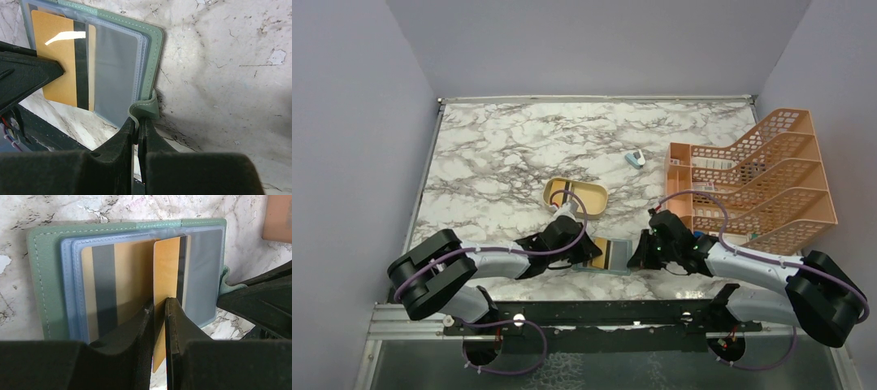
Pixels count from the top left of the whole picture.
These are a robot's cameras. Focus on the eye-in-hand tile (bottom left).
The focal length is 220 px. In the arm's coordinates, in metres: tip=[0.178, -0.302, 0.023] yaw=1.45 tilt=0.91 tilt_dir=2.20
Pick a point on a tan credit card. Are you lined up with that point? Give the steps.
Tan credit card: at (166, 267)
Where the gripper would land, going straight down: (145, 294)
Offset right in the picture: about 0.007 m
Offset up in the picture: about 0.022 m
Picture right, in the arm's axes = (cos(yaw), sin(yaw)) = (cos(1.45), sin(1.45)) = (0.121, 0.993)
Picture up, in the arm's axes = (-sin(yaw), cos(yaw)) = (-0.993, 0.121)
Move = offset right * picture right + offset up * picture up = 0.007 * (0.121, 0.993) + 0.022 * (-0.993, 0.121) = (-0.021, 0.010) m
New position = tip + move = (0.178, -0.302) + (-0.021, 0.010) = (0.157, -0.292) m
Distance to move = sqrt((-0.021)^2 + 0.010^2) = 0.023 m
Lined up (within 0.02 m)? 0.023 >= 0.02, so no
